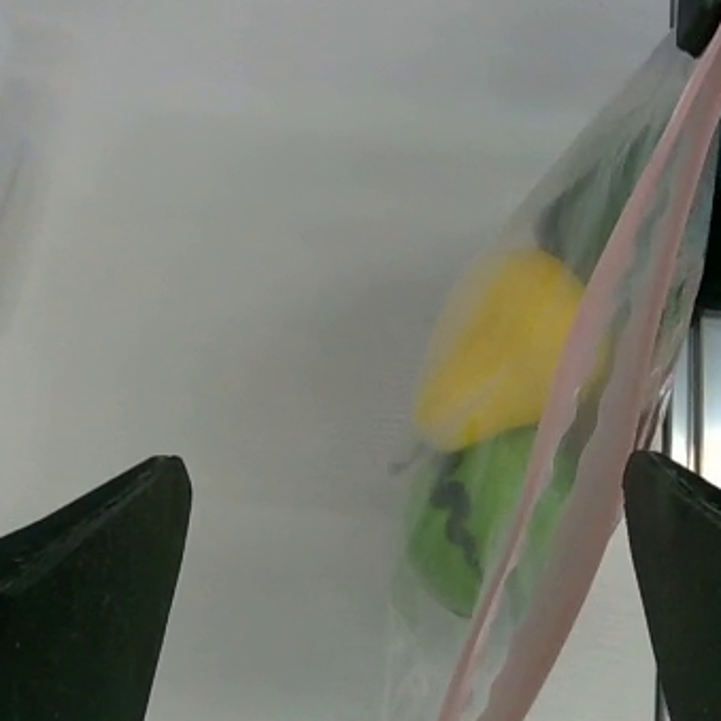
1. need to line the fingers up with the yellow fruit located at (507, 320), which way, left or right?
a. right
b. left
a.
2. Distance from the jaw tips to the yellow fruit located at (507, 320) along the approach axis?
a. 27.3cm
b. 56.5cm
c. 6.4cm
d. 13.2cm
d.
